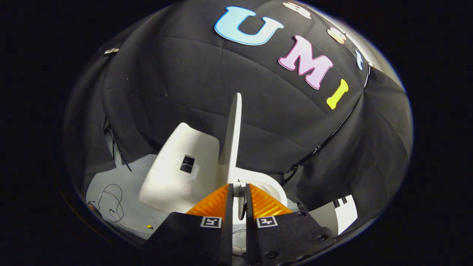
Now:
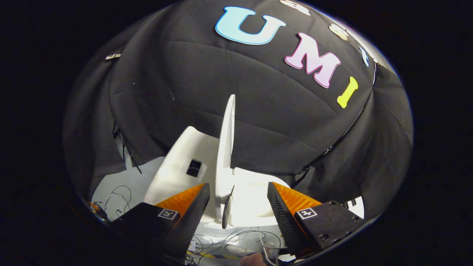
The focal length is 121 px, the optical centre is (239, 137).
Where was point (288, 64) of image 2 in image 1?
[281, 65]
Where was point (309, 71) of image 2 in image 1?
[301, 72]
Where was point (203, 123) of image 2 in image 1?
[195, 120]
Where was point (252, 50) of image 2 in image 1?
[248, 50]
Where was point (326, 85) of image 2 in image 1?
[317, 87]
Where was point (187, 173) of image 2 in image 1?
[180, 170]
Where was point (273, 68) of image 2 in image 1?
[266, 68]
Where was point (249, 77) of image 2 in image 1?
[242, 76]
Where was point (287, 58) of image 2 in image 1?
[281, 59]
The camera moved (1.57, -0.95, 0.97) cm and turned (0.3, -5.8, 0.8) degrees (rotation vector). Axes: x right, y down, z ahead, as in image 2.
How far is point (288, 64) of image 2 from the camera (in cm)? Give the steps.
In image 1: (281, 65)
Lens distortion: too large to triangulate
Depth ≈ 46.8 cm
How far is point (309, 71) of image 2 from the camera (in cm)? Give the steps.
In image 1: (301, 72)
Lens distortion: too large to triangulate
Depth ≈ 48.5 cm
